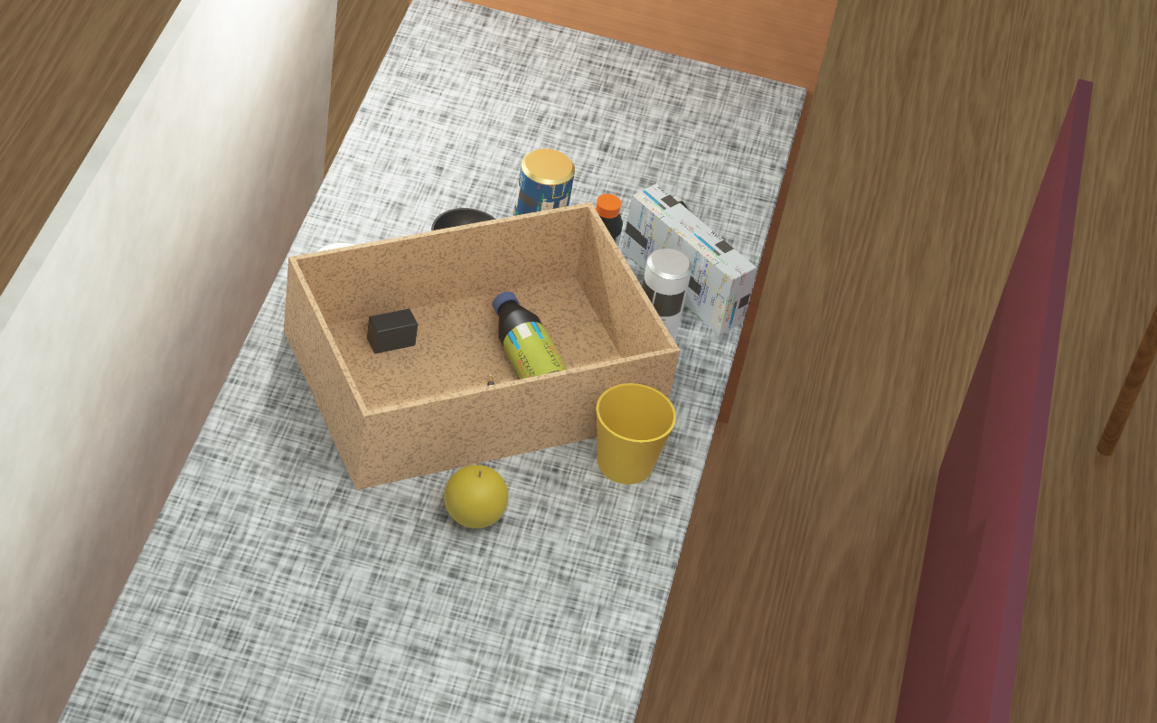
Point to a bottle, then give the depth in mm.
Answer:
(525, 339), 2834 mm

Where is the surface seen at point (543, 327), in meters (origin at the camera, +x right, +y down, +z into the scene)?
(-0.041, -0.040, 2.861)

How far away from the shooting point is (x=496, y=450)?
9.044 feet

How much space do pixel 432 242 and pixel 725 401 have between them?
1021mm

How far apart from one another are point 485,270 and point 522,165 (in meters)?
0.139

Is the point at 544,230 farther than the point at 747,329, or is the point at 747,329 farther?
the point at 747,329

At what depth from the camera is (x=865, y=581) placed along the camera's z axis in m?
3.607

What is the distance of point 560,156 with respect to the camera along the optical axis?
2968 millimetres

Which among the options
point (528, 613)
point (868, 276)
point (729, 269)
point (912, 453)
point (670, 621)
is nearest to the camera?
point (528, 613)

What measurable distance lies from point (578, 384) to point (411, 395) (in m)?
0.212

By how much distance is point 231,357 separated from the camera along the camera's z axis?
3365 mm

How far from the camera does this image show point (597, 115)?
322.8cm

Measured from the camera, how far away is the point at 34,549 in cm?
263.1

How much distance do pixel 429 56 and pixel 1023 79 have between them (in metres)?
1.638

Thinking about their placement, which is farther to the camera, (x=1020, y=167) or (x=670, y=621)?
(x=1020, y=167)

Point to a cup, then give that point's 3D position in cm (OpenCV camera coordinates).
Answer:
[632, 431], at (6.2, 8.1, 279.7)

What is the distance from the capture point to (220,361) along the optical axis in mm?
3297

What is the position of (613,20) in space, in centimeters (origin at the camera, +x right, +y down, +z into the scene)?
(4.8, -46.7, 332.7)

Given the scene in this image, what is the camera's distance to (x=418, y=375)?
2841mm
